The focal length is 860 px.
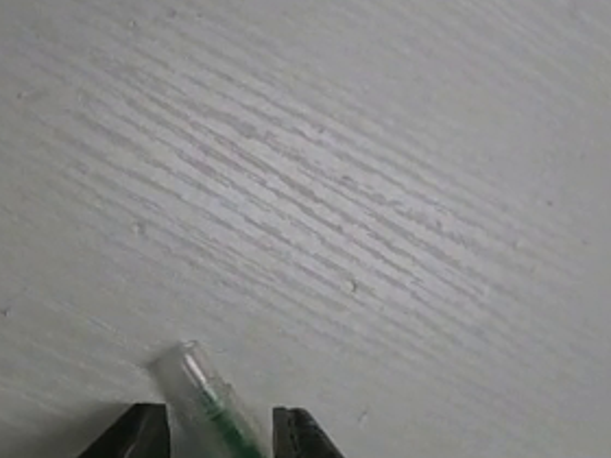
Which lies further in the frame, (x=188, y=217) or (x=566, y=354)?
(x=566, y=354)

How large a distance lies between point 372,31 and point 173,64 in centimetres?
3.9

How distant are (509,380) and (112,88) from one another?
9.7 cm

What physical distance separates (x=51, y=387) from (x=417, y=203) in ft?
0.253

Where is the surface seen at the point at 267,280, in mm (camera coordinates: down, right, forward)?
(10, -7, 157)

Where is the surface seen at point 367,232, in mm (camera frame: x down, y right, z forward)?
(1, 12, 165)

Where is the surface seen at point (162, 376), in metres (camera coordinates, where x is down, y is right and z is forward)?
(0.026, -0.025, 0.149)

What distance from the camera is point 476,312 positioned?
173 mm

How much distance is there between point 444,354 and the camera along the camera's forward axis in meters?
0.170

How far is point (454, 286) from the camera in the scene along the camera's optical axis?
171 millimetres

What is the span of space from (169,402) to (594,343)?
0.092 metres

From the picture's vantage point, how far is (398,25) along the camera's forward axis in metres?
0.169

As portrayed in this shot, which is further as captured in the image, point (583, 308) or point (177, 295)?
point (583, 308)

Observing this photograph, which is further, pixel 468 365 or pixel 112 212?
pixel 468 365

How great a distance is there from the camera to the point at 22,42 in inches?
5.65

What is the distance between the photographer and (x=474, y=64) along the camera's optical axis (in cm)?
17.5

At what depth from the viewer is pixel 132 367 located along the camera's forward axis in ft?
0.483

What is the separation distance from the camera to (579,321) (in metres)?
0.182

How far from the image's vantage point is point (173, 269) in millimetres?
151

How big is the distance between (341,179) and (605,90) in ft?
0.207

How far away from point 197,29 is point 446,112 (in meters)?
0.051
